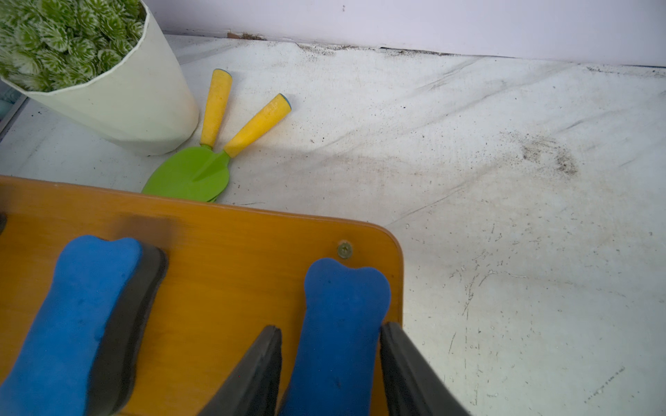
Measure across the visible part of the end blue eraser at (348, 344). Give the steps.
Physical span ≈ 3.0 cm
Edges: (300, 336), (376, 350)
Apparent span = √((376 - 300)² + (350 - 336)²) = 77 px
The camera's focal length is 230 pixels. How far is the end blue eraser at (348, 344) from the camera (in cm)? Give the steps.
Depth = focal length × physical span / apparent span = 230 × 3.0 / 77 = 9.0 cm
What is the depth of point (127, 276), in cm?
10.3
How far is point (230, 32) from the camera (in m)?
0.392
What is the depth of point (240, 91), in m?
0.352
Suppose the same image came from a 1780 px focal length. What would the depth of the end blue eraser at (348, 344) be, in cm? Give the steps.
Depth = focal length × physical span / apparent span = 1780 × 3.0 / 77 = 69.4 cm
